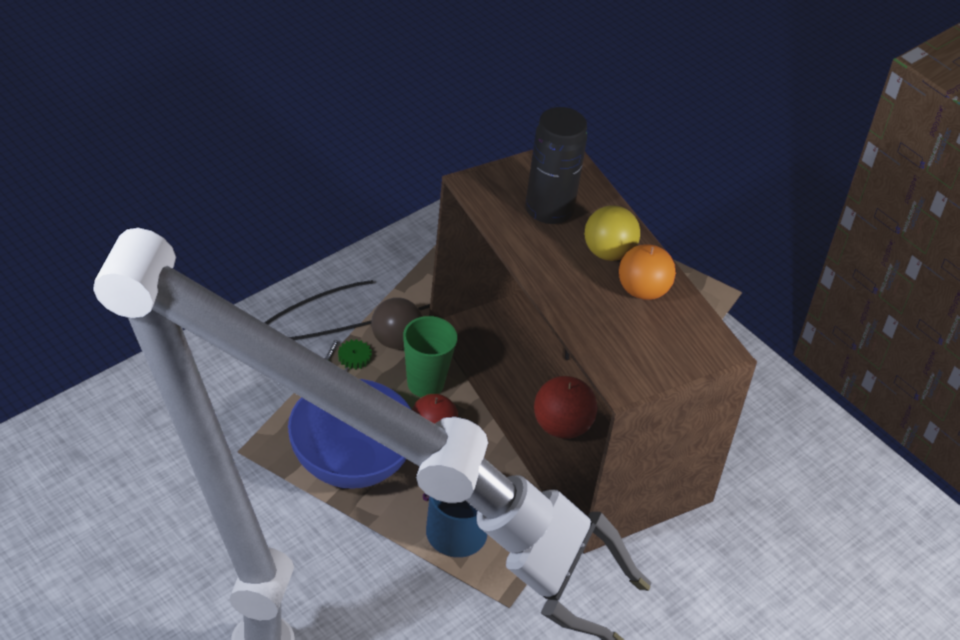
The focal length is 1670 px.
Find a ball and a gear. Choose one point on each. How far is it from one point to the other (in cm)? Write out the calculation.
Ball: at (612, 232), depth ≈ 198.5 cm
Gear: at (354, 354), depth ≈ 224.0 cm
Difference across the image ≈ 35.9 cm
Depth difference = 224.0 - 198.5 = 25.5 cm
Total distance = √(difference across the image² + depth difference²) = √(35.9² + 25.5²) = 44.0 cm
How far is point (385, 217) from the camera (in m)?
3.732
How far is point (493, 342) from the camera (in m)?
2.285
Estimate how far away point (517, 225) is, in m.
2.061
